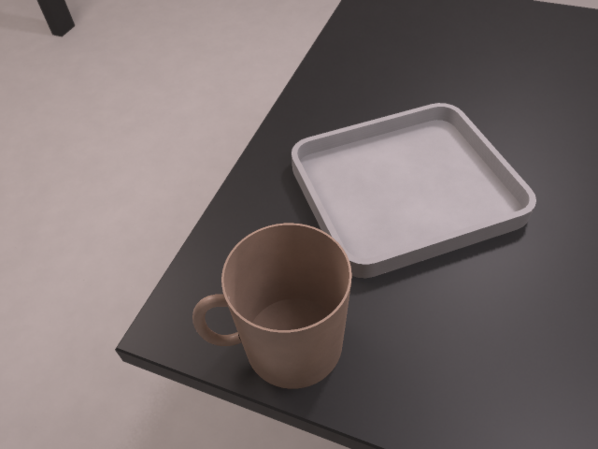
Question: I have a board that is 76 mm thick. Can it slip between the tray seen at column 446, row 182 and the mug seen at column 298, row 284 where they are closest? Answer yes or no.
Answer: no

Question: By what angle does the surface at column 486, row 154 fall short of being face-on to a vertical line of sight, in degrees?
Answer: 88

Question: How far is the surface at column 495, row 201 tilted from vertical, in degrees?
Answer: 90

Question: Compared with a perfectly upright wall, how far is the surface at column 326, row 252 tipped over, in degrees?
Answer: 2

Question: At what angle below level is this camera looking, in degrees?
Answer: 51

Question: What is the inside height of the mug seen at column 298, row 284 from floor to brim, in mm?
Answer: 110

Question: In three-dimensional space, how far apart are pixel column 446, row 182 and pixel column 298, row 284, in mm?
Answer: 230

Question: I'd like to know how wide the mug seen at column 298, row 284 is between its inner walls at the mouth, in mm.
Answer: 96

